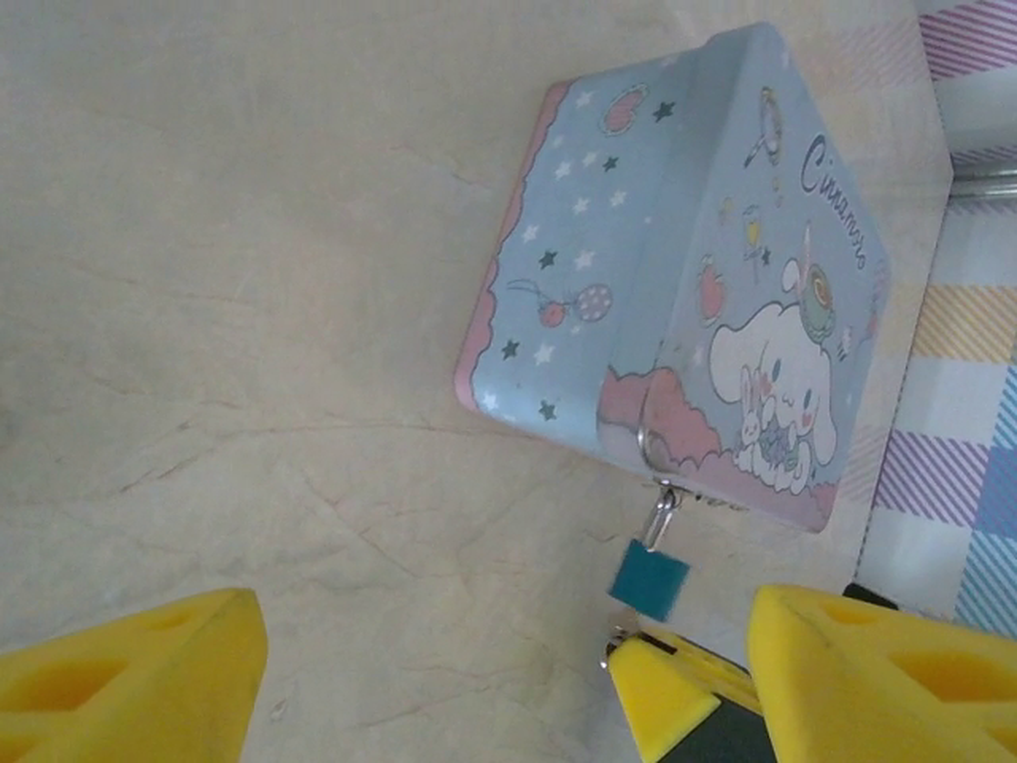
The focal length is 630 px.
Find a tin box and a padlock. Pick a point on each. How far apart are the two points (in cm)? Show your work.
Tin box: pixel (684, 256), depth ≈ 15.9 cm
Padlock: pixel (647, 579), depth ≈ 23.7 cm
Difference in the image plane ≈ 10.7 cm
Depth difference = 23.7 - 15.9 = 7.8 cm
Total distance = sqrt(difference in the image plane^2 + depth difference^2) = sqrt(10.7^2 + 7.8^2) = 13.2 cm
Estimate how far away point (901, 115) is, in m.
0.51
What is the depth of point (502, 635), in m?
0.24
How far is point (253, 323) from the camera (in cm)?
15.8
